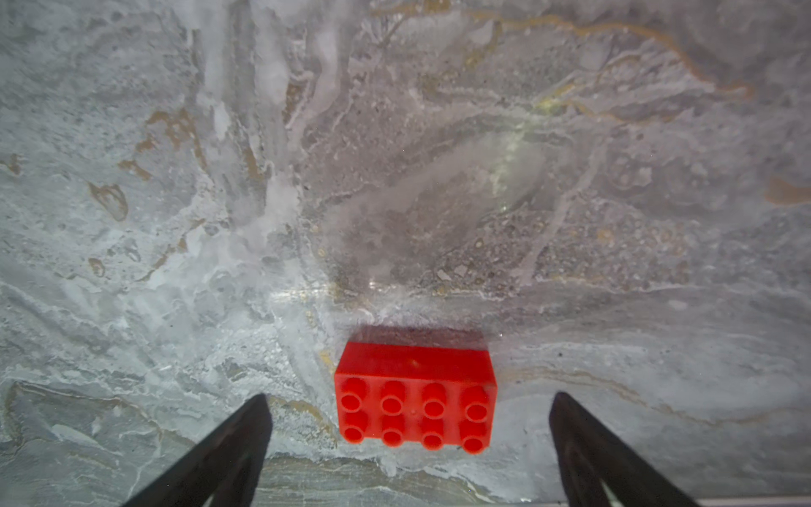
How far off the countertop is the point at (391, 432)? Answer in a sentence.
Its height is 0.021 m.

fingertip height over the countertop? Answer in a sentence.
I'd estimate 0.034 m.

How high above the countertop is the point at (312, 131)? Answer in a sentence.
It's 0.000 m up.

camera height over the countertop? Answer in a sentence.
It's 0.105 m up.

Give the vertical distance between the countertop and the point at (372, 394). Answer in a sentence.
It's 0.020 m up.

